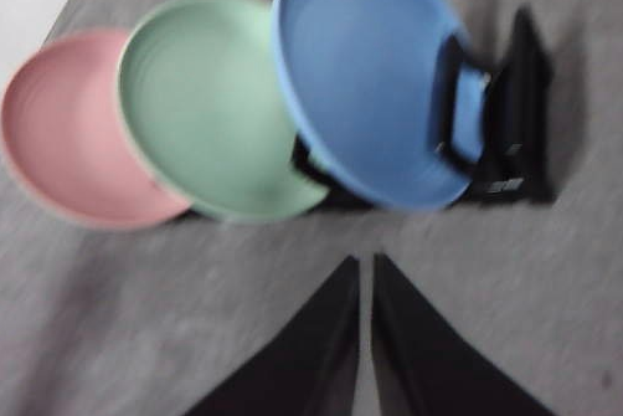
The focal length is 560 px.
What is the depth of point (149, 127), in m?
0.41
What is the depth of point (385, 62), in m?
0.41
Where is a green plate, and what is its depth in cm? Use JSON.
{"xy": [209, 123], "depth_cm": 45.0}
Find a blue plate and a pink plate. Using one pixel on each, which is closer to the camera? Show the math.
Blue plate: pixel (363, 24), depth ≈ 39.7 cm
Pink plate: pixel (71, 157), depth ≈ 51.8 cm
Depths: 39.7 < 51.8
Closer to the camera: blue plate
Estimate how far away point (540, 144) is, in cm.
38.3
